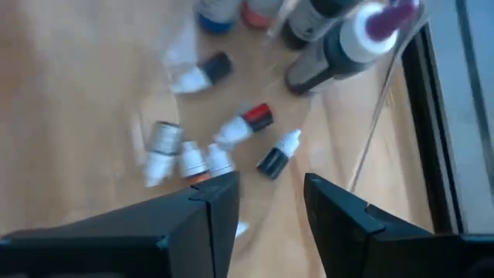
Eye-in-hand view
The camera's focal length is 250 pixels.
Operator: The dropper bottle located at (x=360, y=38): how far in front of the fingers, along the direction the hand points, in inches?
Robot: 1.7 in.
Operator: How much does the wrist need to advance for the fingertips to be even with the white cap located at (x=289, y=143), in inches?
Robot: 3.7 in.
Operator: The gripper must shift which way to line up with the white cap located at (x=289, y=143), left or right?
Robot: Right.
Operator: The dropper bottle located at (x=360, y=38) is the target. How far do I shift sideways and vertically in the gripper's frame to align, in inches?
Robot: Right by 1.8 in and up by 2.3 in.
